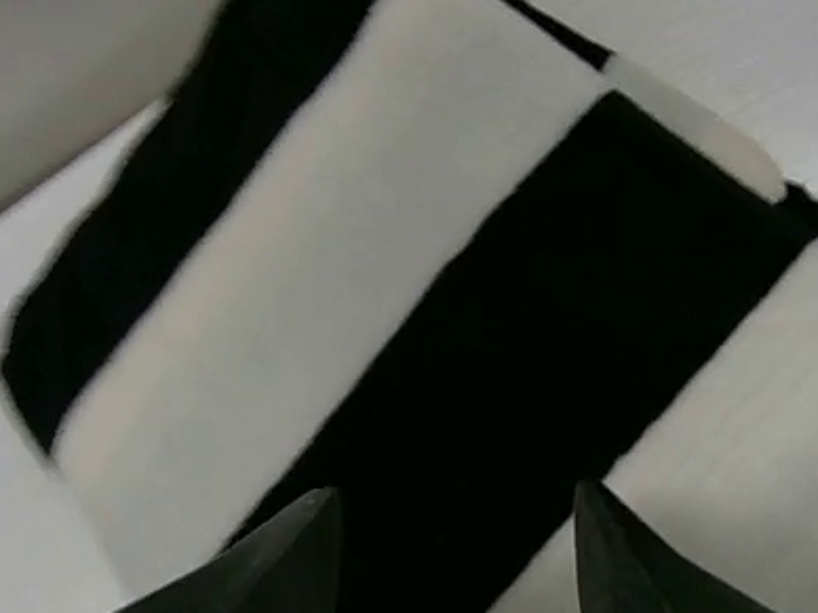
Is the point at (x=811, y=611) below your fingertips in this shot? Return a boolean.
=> true
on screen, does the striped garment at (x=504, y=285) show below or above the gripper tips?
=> above
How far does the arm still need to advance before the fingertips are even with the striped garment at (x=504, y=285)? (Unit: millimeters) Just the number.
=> 65
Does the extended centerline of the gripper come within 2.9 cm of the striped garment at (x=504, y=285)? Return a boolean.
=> true
